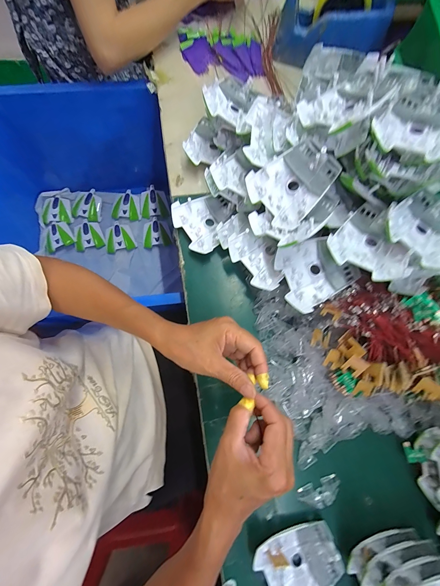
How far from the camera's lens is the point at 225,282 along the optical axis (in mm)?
417

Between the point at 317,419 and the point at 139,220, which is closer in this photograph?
the point at 317,419

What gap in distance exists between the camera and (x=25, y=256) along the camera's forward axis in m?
0.30

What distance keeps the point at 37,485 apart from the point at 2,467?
0.185 feet

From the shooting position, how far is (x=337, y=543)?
329 millimetres

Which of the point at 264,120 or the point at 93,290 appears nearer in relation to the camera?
the point at 93,290

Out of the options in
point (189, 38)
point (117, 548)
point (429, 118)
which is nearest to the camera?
point (429, 118)

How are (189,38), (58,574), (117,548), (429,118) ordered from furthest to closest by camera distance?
(117,548) → (189,38) → (429,118) → (58,574)

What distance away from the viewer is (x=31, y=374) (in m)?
0.24

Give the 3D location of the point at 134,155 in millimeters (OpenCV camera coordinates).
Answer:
(-267, -432, 756)

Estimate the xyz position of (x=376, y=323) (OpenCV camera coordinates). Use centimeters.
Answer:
(20.2, 3.9, 31.2)

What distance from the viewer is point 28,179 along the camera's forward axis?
0.74m

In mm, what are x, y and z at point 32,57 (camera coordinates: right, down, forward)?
(-415, -520, 534)

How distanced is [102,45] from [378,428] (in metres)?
0.80

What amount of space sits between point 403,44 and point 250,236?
386mm

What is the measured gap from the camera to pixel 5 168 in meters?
0.69

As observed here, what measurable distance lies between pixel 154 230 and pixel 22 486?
0.70 meters

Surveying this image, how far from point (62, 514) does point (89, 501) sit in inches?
1.48

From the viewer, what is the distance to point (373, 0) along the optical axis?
41.9cm

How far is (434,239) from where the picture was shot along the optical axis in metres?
0.31

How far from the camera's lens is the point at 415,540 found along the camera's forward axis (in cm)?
32.2

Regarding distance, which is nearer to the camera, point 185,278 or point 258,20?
point 185,278

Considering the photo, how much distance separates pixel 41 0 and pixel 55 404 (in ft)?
2.29
